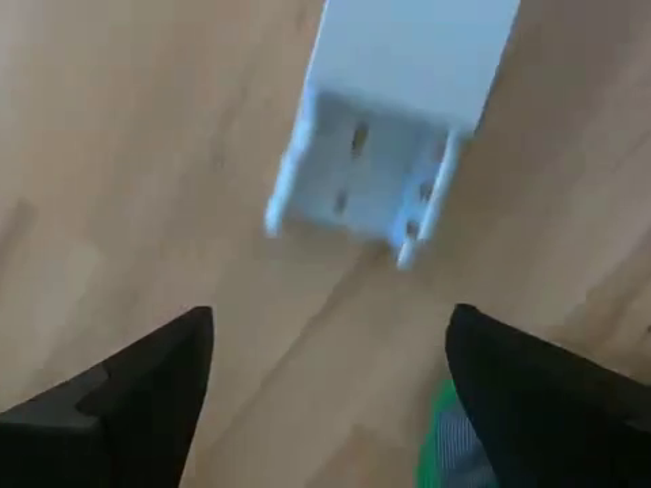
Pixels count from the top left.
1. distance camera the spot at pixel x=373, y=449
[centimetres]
20.3 cm.
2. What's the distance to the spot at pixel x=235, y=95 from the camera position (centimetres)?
16.6 cm.
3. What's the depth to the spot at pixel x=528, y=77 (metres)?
0.169 m.
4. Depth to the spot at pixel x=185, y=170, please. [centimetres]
17.1 cm.
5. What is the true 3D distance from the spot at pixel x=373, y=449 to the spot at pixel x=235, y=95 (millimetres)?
166 mm.
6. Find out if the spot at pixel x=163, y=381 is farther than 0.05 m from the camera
Yep.
